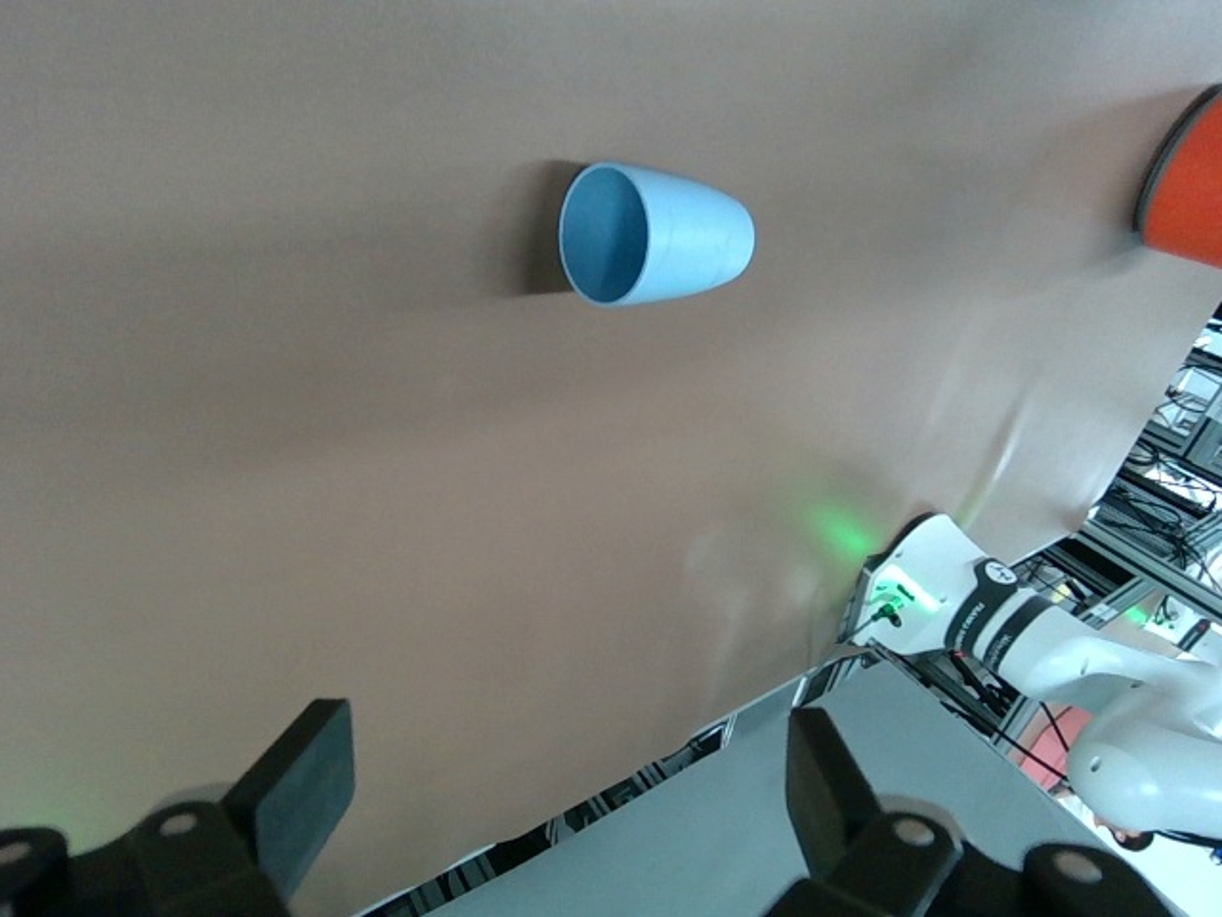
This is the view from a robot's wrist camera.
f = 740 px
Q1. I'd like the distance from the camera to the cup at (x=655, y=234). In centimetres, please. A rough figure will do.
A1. Depth: 39 centimetres.

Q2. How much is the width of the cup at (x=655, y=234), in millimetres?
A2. It's about 70 millimetres across.

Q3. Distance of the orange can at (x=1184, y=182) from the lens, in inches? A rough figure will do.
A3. 32 inches.

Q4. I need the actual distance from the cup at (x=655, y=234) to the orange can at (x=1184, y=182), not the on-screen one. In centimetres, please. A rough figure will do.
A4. The distance is about 77 centimetres.

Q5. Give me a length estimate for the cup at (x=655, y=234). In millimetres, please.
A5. 123 millimetres end to end.

